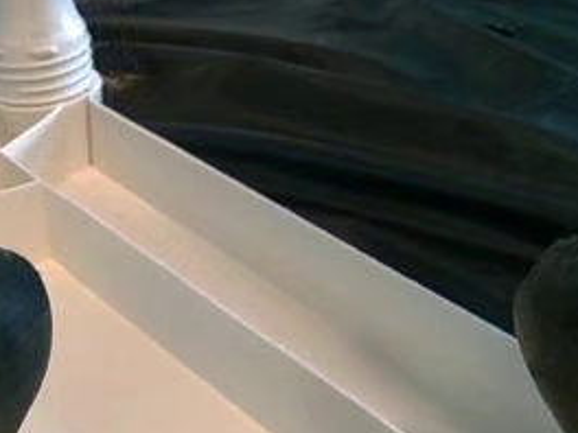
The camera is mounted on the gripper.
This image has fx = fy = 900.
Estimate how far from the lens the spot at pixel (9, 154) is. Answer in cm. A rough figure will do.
35 cm
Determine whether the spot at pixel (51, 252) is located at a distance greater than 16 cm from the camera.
yes
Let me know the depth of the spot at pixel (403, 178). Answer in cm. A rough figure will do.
44 cm
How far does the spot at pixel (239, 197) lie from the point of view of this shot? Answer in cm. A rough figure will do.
33 cm
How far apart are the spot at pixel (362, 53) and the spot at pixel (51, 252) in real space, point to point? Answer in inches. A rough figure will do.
11 in
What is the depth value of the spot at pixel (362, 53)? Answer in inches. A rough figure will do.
22 in
